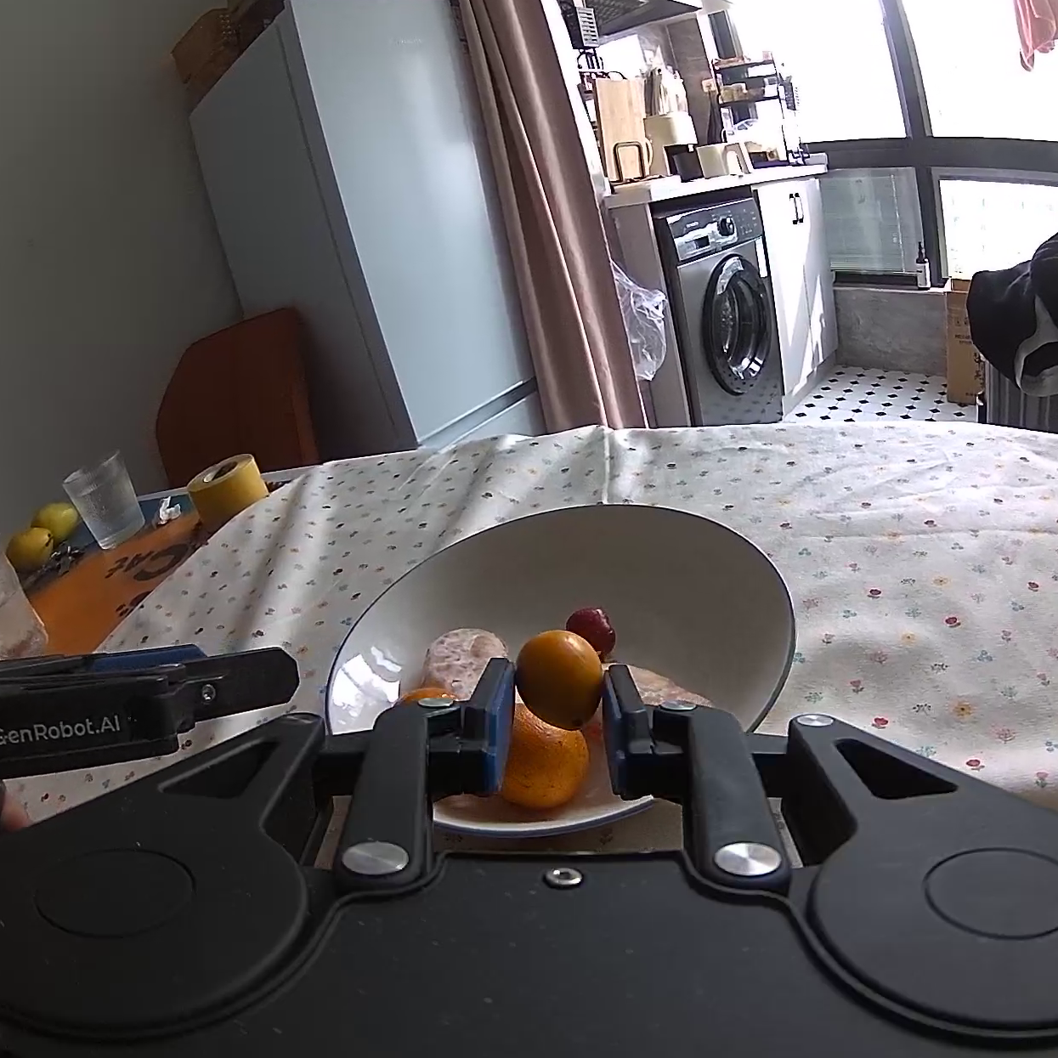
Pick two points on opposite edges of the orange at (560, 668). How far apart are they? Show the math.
Real span: about 2.0 cm
Edges: (544, 719), (573, 632)
Span in the image = sqrt((573 - 544)^2 + (719 - 632)^2) = 92 px
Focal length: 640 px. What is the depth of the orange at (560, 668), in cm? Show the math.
Depth = focal length * real span / span in the image = 640 * 2.0 / 92 = 13.9 cm
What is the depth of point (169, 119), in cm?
100.2
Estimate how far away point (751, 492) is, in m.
0.404
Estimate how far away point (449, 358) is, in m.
1.121
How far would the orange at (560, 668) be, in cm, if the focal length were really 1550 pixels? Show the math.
Depth = focal length * real span / span in the image = 1550 * 2.0 / 92 = 33.7 cm
